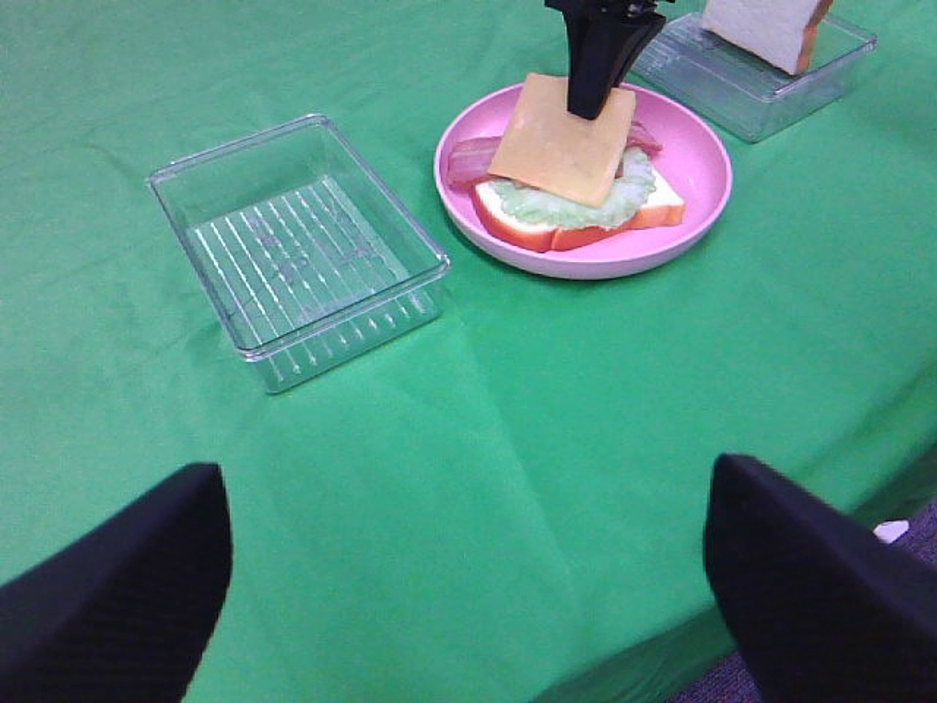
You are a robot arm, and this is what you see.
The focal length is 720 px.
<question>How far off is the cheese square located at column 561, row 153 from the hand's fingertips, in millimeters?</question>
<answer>The Euclidean distance from the gripper fingertips to the cheese square located at column 561, row 153 is 428 mm.</answer>
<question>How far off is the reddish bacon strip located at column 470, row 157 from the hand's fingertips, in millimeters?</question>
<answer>The Euclidean distance from the gripper fingertips to the reddish bacon strip located at column 470, row 157 is 439 mm.</answer>
